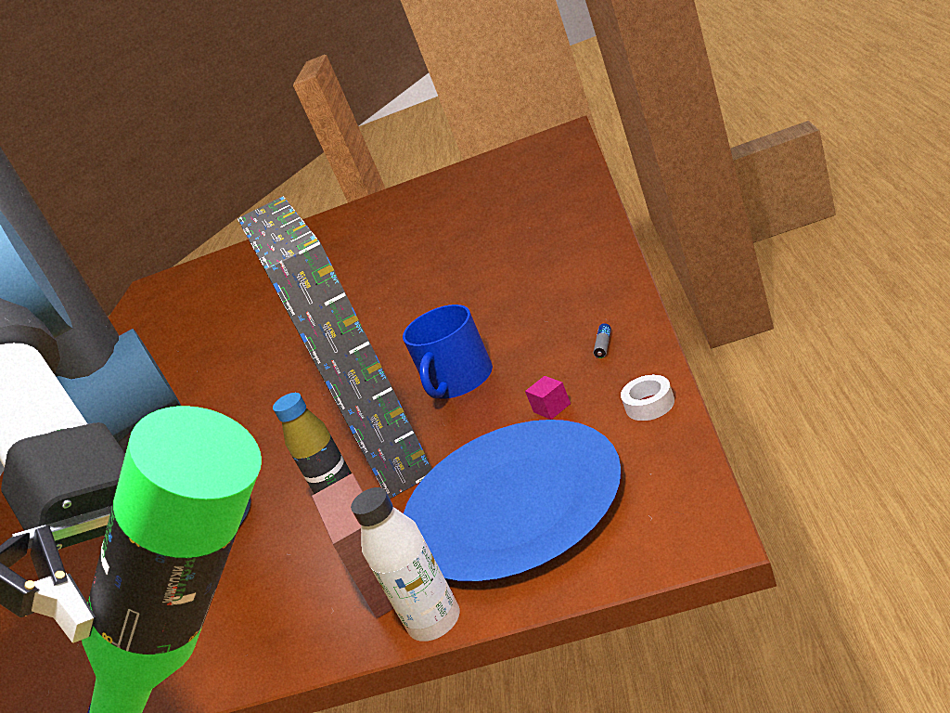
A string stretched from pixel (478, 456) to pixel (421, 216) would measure 756 mm.
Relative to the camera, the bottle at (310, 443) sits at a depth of 931 mm.
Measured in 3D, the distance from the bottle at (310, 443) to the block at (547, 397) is 244 mm.
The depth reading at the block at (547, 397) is 972 mm.
